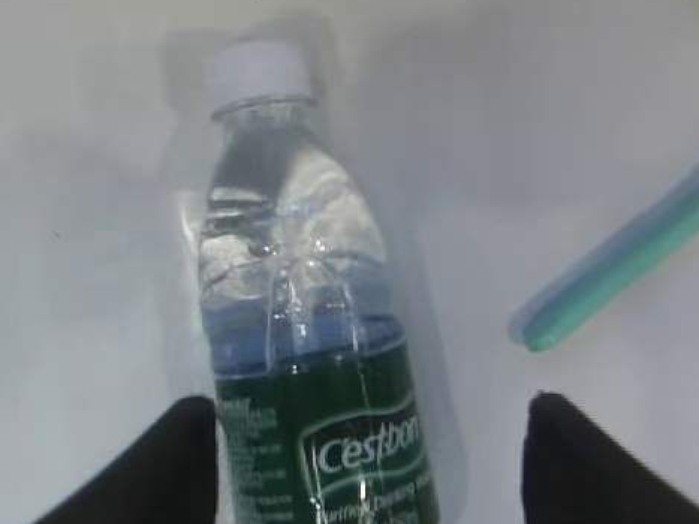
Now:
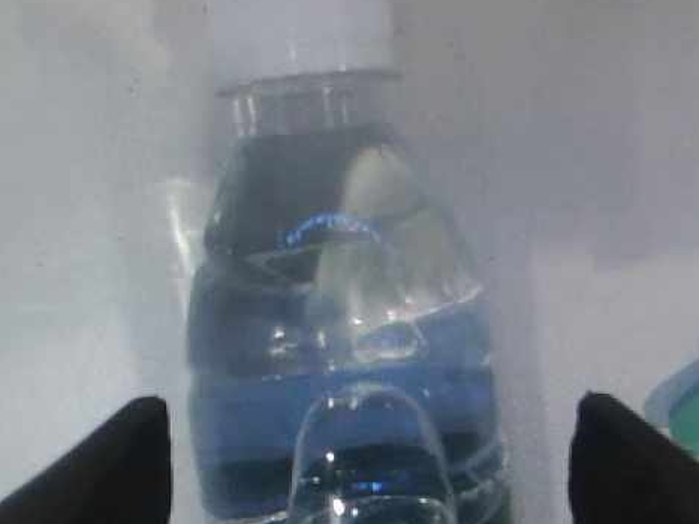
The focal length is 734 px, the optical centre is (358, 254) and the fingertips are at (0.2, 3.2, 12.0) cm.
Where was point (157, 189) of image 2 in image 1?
[170, 199]
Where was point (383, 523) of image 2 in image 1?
[322, 339]
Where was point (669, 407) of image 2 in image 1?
[524, 328]
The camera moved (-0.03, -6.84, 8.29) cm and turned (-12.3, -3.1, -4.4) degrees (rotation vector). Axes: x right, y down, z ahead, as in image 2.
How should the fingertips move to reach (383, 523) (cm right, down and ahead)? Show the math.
Match in image 1: (322, 339)
Lens distortion: small
With the camera's turn undone = (322, 339) rotated by (12.3, 3.1, 4.4) degrees = (362, 179)
Shift in y = 179 - 523 = -344 px
Pixels from centre = 179 - 254 = -75 px
Depth = (focal length × move down - pixels from centre × move ahead) / shift = (734 × (-6.84) - (-75) × 8.29) / (-344) = (-5020.56 - (-621.75)) / (-344) = -4398.81 / (-344) = 12.8 cm
Right of the camera = (x - centre x) × depth / focal length = (383 - 358) × 12.8 / 734 = 0.4 cm
Down from the camera = (y - centre y) × depth / focal length = (523 - 254) × 12.8 / 734 = 4.7 cm
Offset = (right, down, depth) - fingertips = (0.4, 4.7, 12.8) - (0.2, 3.2, 12.0) = (0.2, 1.5, 0.8) cm
Would the fingertips close on that exact spot? maybe
